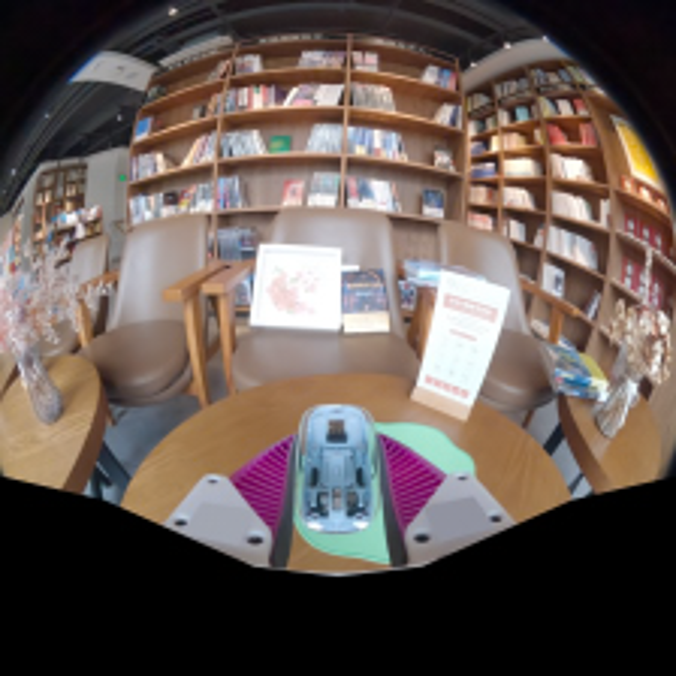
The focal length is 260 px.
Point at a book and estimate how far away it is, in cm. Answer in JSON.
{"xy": [366, 297], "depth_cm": 88.1}
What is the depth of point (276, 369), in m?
0.645
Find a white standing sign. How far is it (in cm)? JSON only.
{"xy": [460, 342], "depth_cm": 36.0}
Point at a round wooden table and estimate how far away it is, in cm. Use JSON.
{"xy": [212, 439], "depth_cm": 31.8}
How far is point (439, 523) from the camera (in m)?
0.066
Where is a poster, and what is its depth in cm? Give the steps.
Location: (297, 288)
Opposite edges: (255, 288), (339, 288)
Size in the image = 339 − 255 = 84 px
Actual size ≈ 28.6 cm
Distance = focal length × actual size ÷ size in the image = 260 × 28.6 ÷ 84 = 88.5 cm
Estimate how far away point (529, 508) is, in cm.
21.1
